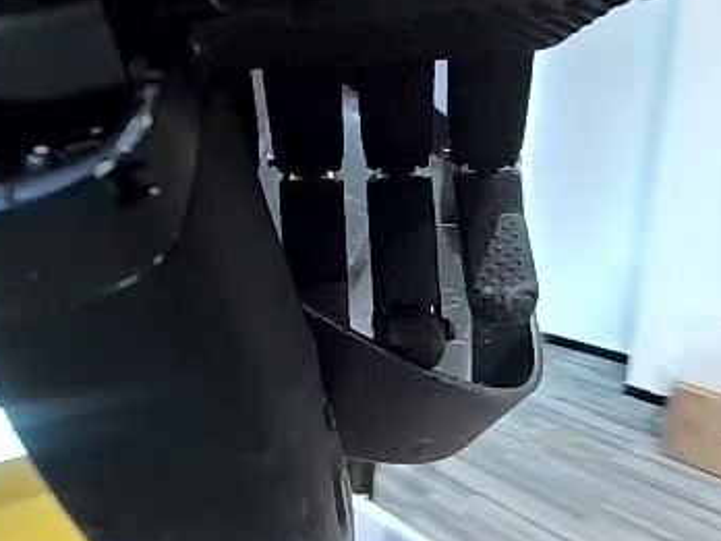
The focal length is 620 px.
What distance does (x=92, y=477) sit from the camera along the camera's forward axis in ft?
0.238

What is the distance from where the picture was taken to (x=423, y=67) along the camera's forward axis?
0.360 feet

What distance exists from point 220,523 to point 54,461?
21 mm

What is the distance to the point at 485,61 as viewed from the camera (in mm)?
100

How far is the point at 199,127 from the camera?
0.199 ft

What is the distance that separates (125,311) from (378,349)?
0.043 m

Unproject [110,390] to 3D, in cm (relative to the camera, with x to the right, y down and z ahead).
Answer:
(-2.6, 1.3, 6.6)

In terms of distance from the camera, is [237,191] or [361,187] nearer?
[237,191]

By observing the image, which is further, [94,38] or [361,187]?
[361,187]

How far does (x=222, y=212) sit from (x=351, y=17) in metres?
0.024

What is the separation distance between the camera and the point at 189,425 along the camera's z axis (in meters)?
0.071

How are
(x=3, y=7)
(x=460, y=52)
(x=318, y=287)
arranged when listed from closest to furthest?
(x=3, y=7) → (x=460, y=52) → (x=318, y=287)

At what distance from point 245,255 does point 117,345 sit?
0.052ft

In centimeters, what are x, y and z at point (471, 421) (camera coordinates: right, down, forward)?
(1.9, 2.6, 11.2)

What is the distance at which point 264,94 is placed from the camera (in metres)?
0.111

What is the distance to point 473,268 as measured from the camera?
12.2 cm

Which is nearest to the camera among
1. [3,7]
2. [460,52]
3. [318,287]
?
[3,7]

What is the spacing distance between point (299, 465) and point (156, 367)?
0.081 ft

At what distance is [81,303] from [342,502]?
0.170 feet

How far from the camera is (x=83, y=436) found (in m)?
0.069

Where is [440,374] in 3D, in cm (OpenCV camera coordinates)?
(1.3, 1.6, 10.3)

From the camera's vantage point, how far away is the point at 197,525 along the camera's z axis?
0.258 ft
